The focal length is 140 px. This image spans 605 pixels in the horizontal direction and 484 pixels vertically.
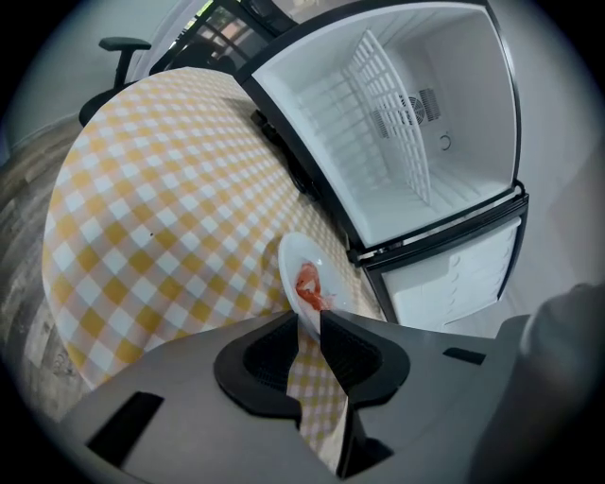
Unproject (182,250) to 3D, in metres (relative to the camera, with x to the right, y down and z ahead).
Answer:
(-0.072, 0.006, 0.069)

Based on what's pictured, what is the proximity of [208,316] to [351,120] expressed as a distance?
0.450 meters

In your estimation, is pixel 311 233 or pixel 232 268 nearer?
pixel 232 268

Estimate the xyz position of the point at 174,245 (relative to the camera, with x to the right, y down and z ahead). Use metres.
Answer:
(-0.076, 0.003, 0.065)

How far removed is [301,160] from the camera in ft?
0.649

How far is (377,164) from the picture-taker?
36.3 centimetres

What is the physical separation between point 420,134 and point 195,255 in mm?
333

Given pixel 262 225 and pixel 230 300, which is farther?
pixel 262 225

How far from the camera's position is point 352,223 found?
273 millimetres

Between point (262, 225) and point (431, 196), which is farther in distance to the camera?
point (431, 196)

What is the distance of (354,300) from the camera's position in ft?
0.842

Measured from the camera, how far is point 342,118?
0.953ft

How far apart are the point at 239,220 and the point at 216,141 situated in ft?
0.310

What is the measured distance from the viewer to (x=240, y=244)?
0.347 feet

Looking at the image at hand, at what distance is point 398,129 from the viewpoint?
0.218 metres

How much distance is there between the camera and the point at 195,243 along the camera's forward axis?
0.251 feet

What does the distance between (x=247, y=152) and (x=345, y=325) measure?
0.203 m
